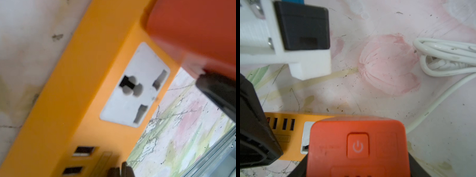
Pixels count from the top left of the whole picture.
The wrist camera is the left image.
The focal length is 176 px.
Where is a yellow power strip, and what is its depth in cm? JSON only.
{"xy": [79, 88], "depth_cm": 7.0}
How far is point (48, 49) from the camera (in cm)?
8.0
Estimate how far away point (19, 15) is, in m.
0.067
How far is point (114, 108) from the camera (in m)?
0.075
